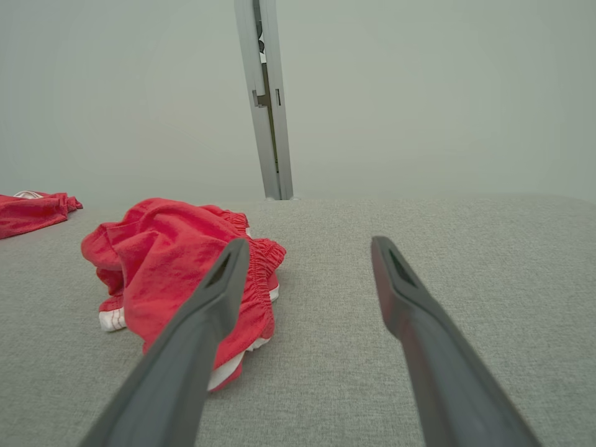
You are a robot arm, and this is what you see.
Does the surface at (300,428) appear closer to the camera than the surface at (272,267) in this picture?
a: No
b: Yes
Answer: b: Yes
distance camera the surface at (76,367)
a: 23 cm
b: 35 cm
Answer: a: 23 cm
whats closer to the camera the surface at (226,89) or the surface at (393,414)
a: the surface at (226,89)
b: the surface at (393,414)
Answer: b: the surface at (393,414)
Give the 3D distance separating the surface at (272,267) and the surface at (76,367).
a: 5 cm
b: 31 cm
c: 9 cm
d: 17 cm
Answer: d: 17 cm
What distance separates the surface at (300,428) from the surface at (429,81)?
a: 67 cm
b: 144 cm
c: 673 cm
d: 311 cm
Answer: a: 67 cm
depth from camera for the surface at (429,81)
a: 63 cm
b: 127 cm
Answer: a: 63 cm
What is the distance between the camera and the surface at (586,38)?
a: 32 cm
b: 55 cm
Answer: b: 55 cm
